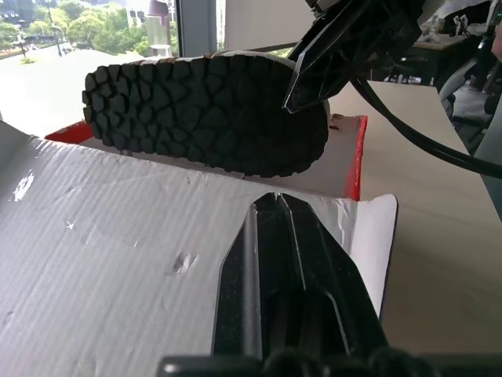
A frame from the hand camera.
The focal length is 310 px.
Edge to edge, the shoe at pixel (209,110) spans 6 centimeters.
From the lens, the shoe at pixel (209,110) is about 18 centimeters away.
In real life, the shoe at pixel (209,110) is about 16 centimeters long.
